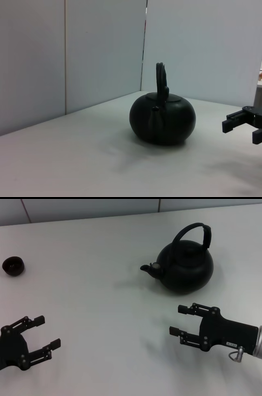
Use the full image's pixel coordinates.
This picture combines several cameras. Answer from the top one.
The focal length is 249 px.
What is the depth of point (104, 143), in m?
0.482
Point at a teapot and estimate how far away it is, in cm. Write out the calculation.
Position in the image: (164, 117)
Opposite edges: (142, 95), (194, 126)
Size in pixels = √((194 - 142)² + (126 - 95)²) = 61 px
Physical size ≈ 11.8 cm
Distance from the camera = focal length × physical size / size in pixels = 249 × 11.8 / 61 = 48.2 cm
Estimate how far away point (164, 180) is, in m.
0.368
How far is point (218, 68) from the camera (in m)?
0.823
